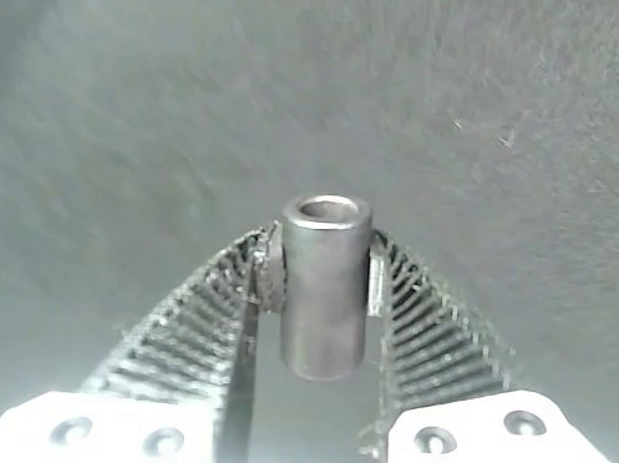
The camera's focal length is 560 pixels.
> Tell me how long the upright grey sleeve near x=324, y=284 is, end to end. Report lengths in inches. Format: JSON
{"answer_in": 1.7}
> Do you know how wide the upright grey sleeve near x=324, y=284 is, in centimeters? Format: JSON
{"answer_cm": 1.9}
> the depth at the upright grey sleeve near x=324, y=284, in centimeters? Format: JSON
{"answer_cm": 12.2}
